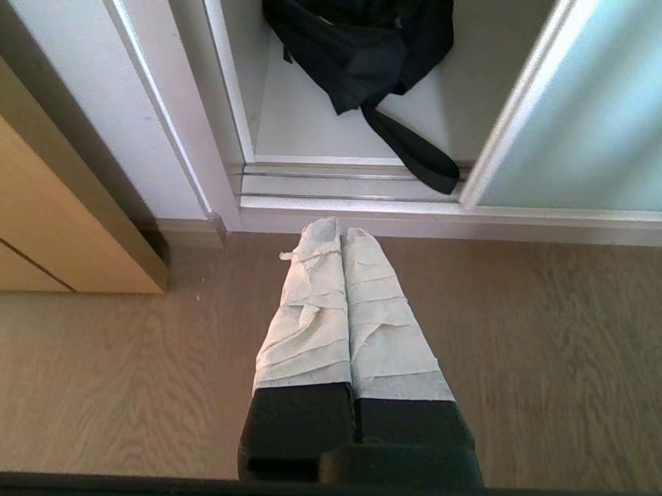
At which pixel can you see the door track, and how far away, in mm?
[327,182], 741 mm

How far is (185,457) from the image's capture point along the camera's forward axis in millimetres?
627

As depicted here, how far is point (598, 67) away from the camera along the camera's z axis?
0.50m

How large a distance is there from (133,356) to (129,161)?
308 mm

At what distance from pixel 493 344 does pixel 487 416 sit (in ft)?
0.37

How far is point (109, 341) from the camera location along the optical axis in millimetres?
688

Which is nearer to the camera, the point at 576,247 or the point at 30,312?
the point at 30,312

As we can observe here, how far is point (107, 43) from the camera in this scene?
1.375 feet

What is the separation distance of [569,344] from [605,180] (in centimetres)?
25.7

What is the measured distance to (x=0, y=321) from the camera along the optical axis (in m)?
0.69

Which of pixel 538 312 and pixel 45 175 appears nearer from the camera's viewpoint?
pixel 45 175

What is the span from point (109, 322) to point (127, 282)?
0.08 m

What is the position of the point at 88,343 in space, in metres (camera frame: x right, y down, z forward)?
(-0.391, 0.154, 0.685)

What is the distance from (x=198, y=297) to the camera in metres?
0.73

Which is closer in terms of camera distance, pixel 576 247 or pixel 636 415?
pixel 636 415

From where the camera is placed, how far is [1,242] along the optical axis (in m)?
0.57

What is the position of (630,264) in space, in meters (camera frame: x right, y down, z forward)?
(0.507, 0.029, 0.796)

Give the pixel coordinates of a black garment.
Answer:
(361,47)

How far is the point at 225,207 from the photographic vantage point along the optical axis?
724 millimetres
